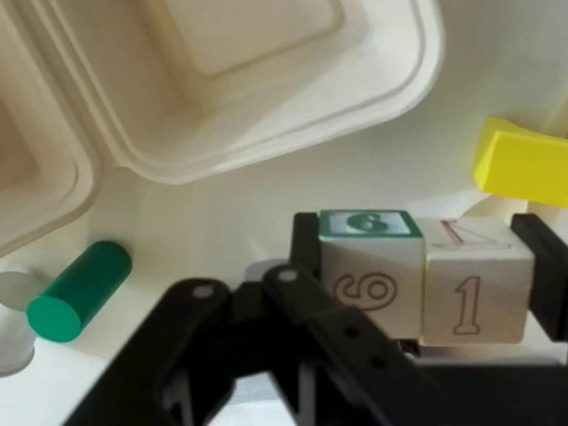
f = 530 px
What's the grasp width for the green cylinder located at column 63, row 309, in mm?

Around 28 mm.

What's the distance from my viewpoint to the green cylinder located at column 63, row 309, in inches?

Around 10.5 in.

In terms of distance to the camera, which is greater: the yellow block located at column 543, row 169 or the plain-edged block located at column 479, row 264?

The yellow block.

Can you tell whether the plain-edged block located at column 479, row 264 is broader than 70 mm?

No.

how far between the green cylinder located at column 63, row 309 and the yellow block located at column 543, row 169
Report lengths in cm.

Around 24.0 cm.

